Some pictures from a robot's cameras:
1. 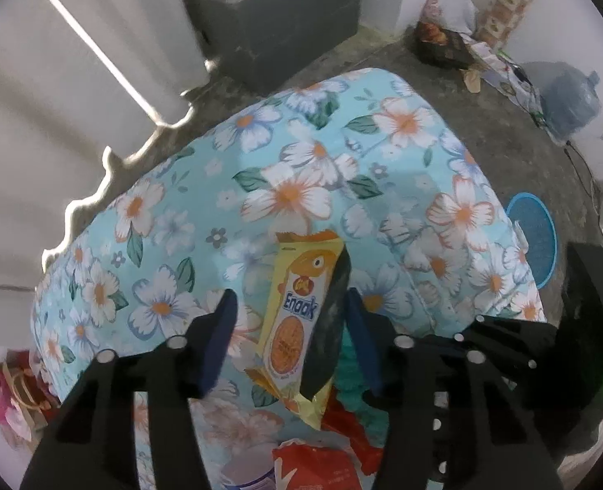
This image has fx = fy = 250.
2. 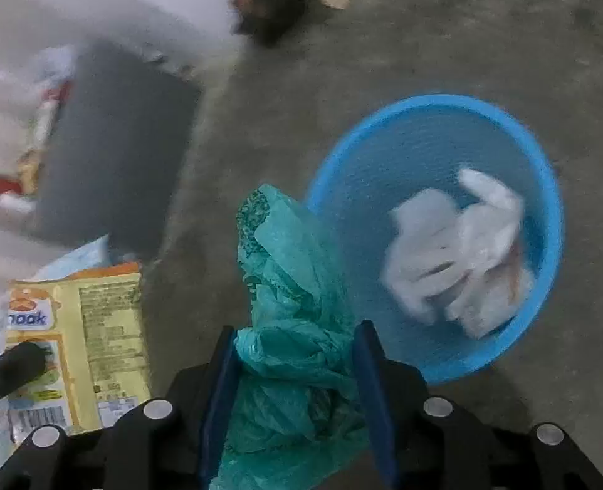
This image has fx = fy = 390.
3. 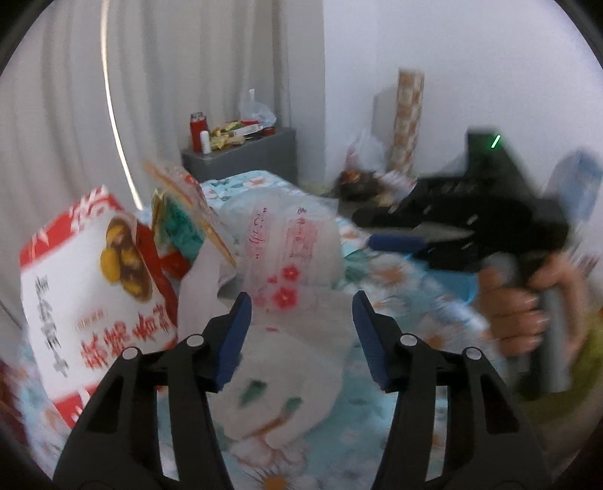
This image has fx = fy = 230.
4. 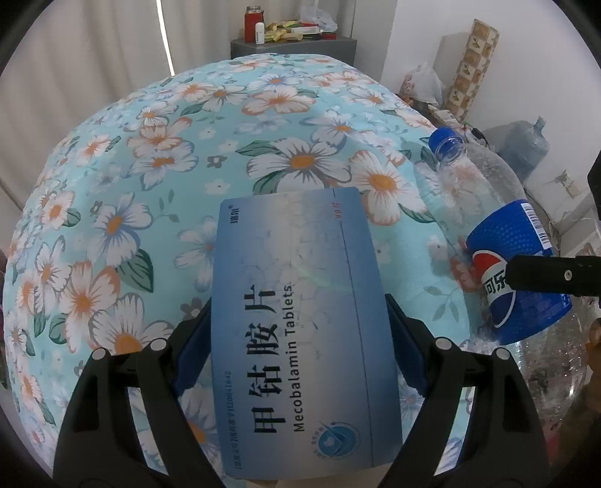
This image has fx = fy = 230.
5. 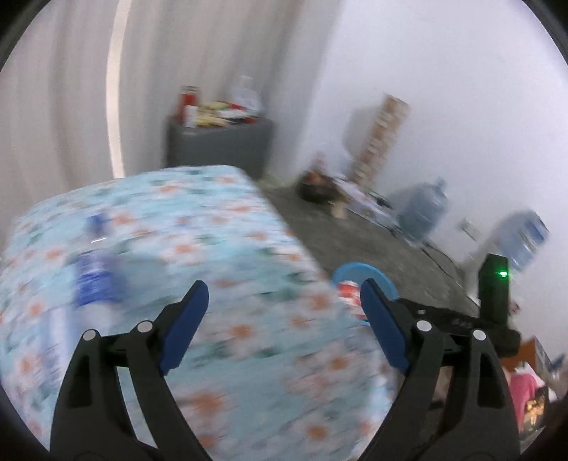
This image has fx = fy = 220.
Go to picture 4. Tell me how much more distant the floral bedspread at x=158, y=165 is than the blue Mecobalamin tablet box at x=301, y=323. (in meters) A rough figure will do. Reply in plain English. My estimate is 0.09 m.
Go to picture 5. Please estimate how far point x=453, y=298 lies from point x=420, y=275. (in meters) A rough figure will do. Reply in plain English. That's roughly 0.32 m.
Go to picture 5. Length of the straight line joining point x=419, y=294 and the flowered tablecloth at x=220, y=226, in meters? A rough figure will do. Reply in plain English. Approximately 1.14 m.
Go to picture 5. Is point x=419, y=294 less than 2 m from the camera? Yes
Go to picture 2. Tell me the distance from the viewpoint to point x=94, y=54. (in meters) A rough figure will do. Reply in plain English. 0.85 m or so.
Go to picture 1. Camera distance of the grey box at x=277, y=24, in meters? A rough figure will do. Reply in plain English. It's roughly 0.51 m from the lens.
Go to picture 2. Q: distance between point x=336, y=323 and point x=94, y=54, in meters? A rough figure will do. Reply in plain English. About 1.07 m apart.
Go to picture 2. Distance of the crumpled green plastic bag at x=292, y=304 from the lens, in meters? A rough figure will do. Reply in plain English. Close to 0.12 m.
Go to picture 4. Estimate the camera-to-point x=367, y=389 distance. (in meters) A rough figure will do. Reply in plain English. The depth is 0.06 m.
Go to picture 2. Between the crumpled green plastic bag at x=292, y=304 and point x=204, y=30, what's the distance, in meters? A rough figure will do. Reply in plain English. approx 1.10 m
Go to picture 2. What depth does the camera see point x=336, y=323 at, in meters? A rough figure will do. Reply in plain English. Around 0.13 m.
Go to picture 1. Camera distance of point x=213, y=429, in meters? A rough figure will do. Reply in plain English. Looks like 0.17 m.
